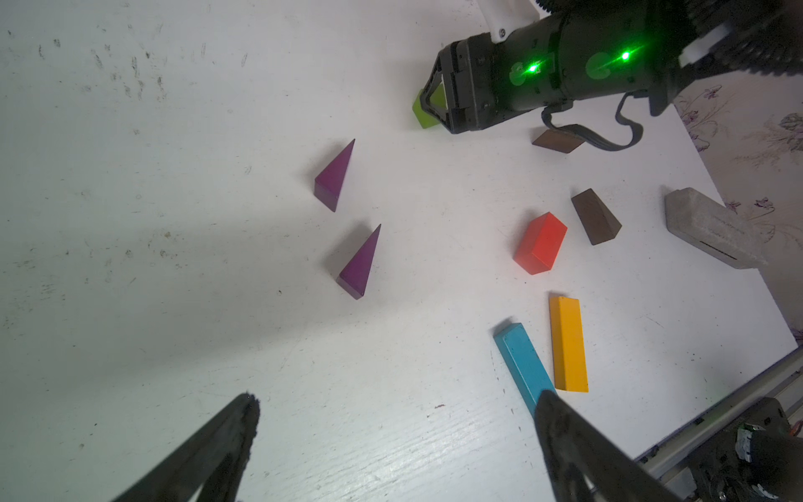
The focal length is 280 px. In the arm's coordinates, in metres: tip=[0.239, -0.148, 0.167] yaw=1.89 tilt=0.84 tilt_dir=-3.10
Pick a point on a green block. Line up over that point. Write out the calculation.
Green block: at (436, 100)
Going straight down, the gripper lands at: (344, 373)
Gap right in the picture ≈ 0.074 m
Gap up in the picture ≈ 0.242 m
Picture right, in the arm's axes = (cos(yaw), sin(yaw)) = (cos(1.89), sin(1.89)) = (-0.314, 0.949)
Picture up, in the arm's axes = (-sin(yaw), cos(yaw)) = (-0.949, -0.314)
Move = gap right * picture right + gap up * picture up = 0.074 * (-0.314, 0.949) + 0.242 * (-0.949, -0.314) = (-0.253, -0.006) m
Target = tip + move = (0.239, -0.148) + (-0.253, -0.006) = (-0.014, -0.154) m
Distance to move = sqrt((-0.253)^2 + (-0.006)^2) = 0.253 m
Already lined up (within 0.02 m)? 0.253 >= 0.02, so no
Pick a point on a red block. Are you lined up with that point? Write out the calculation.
Red block: at (542, 241)
Going straight down, the gripper lands at: (344, 373)
Gap right in the picture ≈ 0.203 m
Gap up in the picture ≈ 0.120 m
Picture right, in the arm's axes = (cos(yaw), sin(yaw)) = (cos(1.89), sin(1.89)) = (-0.314, 0.949)
Picture up, in the arm's axes = (-sin(yaw), cos(yaw)) = (-0.949, -0.314)
Move = gap right * picture right + gap up * picture up = 0.203 * (-0.314, 0.949) + 0.120 * (-0.949, -0.314) = (-0.178, 0.155) m
Target = tip + move = (0.239, -0.148) + (-0.178, 0.155) = (0.061, 0.007) m
Distance to move = sqrt((-0.178)^2 + 0.155^2) = 0.236 m
Lined up (within 0.02 m)? 0.236 >= 0.02, so no
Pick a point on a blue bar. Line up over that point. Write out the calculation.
Blue bar: at (514, 344)
Going straight down, the gripper lands at: (344, 373)
Gap right in the picture ≈ 0.164 m
Gap up in the picture ≈ 0.022 m
Picture right, in the arm's axes = (cos(yaw), sin(yaw)) = (cos(1.89), sin(1.89)) = (-0.314, 0.949)
Picture up, in the arm's axes = (-sin(yaw), cos(yaw)) = (-0.949, -0.314)
Move = gap right * picture right + gap up * picture up = 0.164 * (-0.314, 0.949) + 0.022 * (-0.949, -0.314) = (-0.072, 0.149) m
Target = tip + move = (0.239, -0.148) + (-0.072, 0.149) = (0.167, 0.001) m
Distance to move = sqrt((-0.072)^2 + 0.149^2) = 0.165 m
Already lined up (within 0.02 m)? 0.165 >= 0.02, so no
